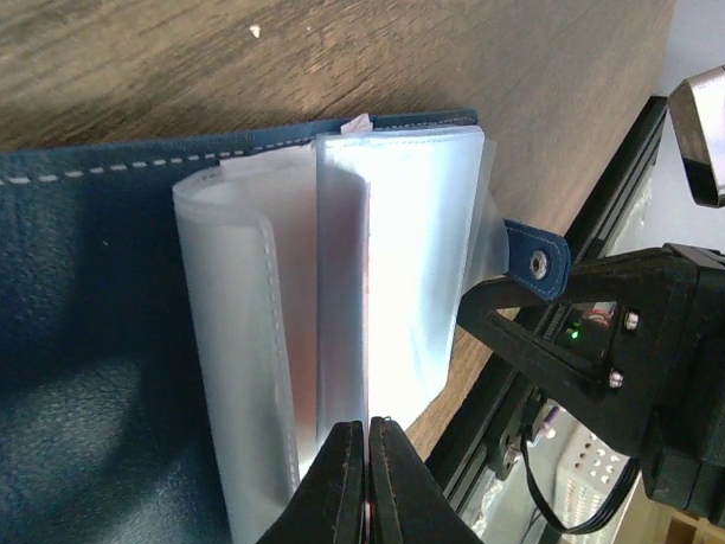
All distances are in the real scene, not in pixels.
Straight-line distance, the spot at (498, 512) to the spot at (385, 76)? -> approximately 372 millimetres
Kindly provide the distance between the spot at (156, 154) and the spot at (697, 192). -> approximately 182 millimetres
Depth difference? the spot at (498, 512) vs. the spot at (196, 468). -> approximately 272 millimetres
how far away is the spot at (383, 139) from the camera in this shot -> approximately 109 millimetres
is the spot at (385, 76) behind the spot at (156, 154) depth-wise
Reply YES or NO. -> YES
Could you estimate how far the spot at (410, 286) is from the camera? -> approximately 142 millimetres
